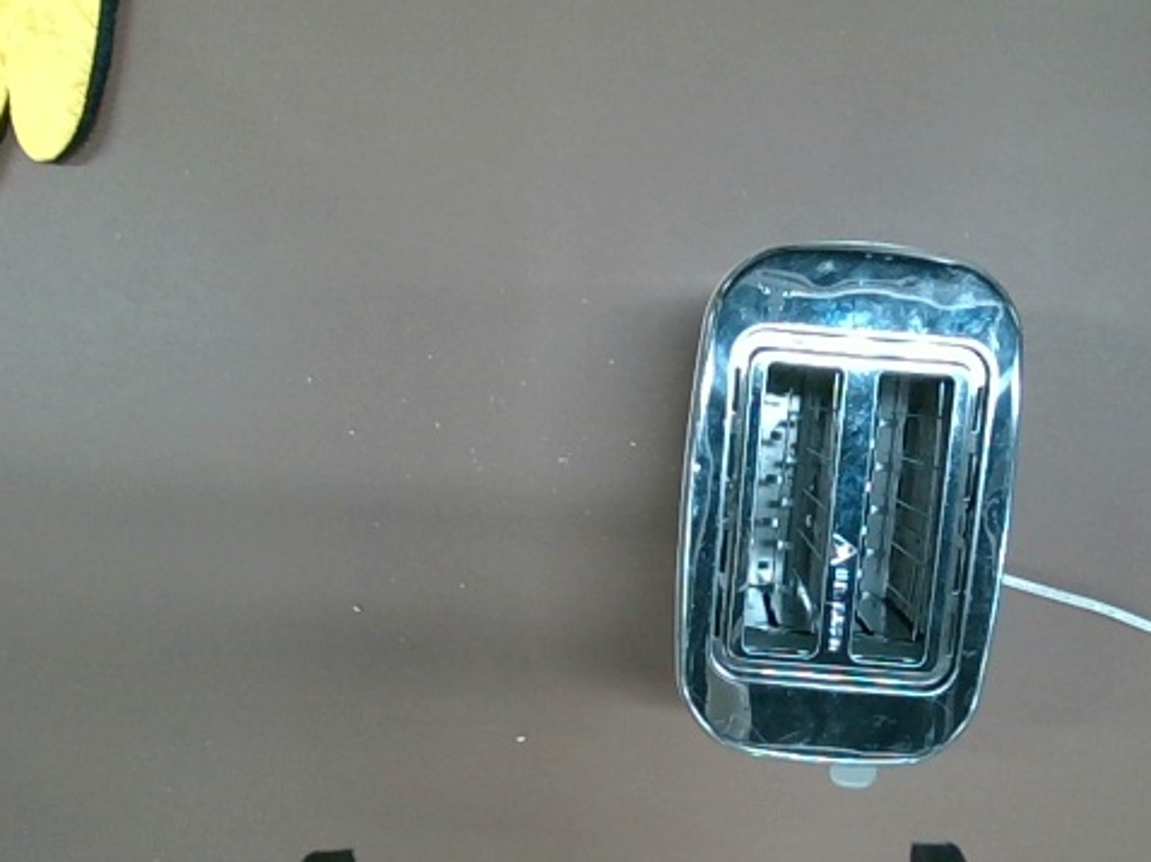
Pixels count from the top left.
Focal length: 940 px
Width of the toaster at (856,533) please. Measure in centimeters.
It measures about 15.5 cm.
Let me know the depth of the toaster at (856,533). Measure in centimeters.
Approximately 43.8 cm.
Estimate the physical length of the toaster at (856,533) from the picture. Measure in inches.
Somewhere around 9.7 in.
